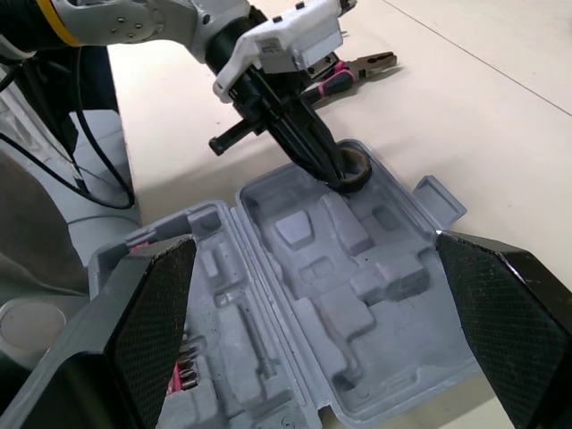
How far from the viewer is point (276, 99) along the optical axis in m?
0.25

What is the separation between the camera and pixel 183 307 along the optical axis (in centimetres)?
9.2

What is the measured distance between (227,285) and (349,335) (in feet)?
0.31

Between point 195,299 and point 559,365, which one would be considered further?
point 195,299

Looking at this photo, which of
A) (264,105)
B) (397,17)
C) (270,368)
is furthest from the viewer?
(397,17)

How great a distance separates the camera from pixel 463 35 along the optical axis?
412 mm

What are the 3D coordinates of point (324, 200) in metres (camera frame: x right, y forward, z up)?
(0.030, 0.285, 0.011)

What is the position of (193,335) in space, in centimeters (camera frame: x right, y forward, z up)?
(-6.5, 24.0, -8.3)

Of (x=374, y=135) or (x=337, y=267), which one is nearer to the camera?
(x=337, y=267)

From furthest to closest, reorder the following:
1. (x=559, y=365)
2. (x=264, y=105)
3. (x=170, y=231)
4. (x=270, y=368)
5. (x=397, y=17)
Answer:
(x=397, y=17), (x=170, y=231), (x=264, y=105), (x=270, y=368), (x=559, y=365)

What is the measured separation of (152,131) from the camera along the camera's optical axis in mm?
405

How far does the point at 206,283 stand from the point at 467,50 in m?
0.38

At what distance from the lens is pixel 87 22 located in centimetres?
23.7

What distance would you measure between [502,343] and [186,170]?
0.33 meters

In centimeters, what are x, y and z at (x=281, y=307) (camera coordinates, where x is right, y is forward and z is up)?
(-0.4, 23.5, -6.2)

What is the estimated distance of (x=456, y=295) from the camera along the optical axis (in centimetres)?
9.3

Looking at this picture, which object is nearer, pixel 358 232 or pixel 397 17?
pixel 358 232

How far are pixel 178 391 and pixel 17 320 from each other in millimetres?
233

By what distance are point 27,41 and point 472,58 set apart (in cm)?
41.5

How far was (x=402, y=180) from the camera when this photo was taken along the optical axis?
0.30m

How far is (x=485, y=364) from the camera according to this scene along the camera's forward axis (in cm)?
8.0

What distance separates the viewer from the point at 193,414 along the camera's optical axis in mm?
205

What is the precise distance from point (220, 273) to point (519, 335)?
0.22 metres
